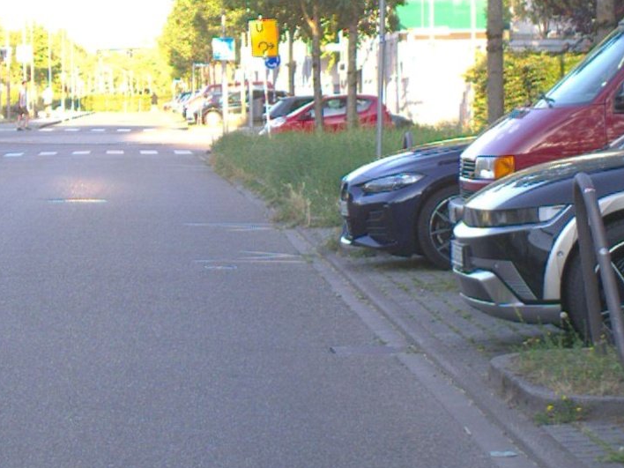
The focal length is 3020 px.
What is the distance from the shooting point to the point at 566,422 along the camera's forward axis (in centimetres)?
1321

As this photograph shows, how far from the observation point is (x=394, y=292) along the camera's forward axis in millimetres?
21787

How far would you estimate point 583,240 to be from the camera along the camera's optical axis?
15.7 meters

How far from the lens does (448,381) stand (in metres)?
15.6

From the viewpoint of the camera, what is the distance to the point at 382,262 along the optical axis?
2484cm

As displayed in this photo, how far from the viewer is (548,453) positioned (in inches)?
498

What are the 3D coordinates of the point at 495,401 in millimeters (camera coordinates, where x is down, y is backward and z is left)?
(797, -14621, -878)

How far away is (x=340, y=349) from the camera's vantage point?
685 inches

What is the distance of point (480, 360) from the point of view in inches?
641

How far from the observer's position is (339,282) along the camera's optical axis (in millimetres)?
23127
